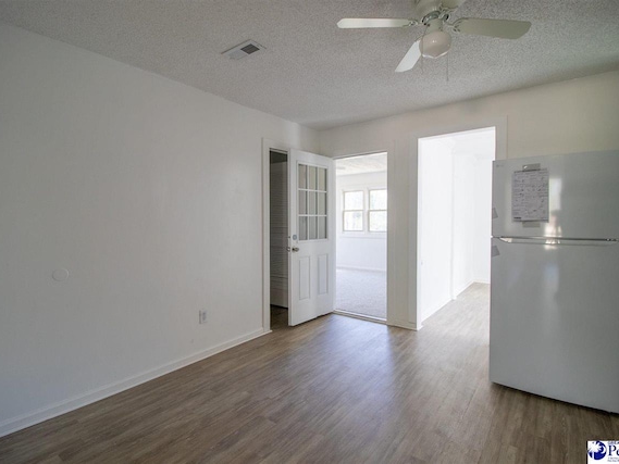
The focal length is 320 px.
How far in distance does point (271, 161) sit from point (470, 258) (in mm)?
4420

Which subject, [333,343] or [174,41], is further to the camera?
[333,343]

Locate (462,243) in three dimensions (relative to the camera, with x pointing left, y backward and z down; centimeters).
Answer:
(-284, -601, 22)

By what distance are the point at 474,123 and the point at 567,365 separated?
7.48 ft

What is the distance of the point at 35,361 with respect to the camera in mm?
2085

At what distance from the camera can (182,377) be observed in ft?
8.83

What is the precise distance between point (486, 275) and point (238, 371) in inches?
222

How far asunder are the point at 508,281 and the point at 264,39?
8.10ft

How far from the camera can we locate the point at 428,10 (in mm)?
1726

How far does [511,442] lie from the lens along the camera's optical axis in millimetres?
1878

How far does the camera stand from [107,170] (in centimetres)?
240

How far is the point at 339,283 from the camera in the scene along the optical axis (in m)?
6.59

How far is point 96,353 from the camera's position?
236cm

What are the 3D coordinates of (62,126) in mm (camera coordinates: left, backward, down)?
(1677, -2189, -718)

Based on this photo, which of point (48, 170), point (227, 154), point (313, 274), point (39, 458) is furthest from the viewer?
point (313, 274)

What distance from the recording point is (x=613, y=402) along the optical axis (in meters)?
2.11

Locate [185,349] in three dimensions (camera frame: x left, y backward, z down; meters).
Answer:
(1.12, -2.92, 1.06)

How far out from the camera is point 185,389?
2496 millimetres

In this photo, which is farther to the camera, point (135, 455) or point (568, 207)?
point (568, 207)

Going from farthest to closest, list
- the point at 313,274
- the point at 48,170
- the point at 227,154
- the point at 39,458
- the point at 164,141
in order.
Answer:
the point at 313,274 > the point at 227,154 > the point at 164,141 > the point at 48,170 > the point at 39,458

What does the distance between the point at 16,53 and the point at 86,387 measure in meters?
2.26

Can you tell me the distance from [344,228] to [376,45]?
6.62 meters
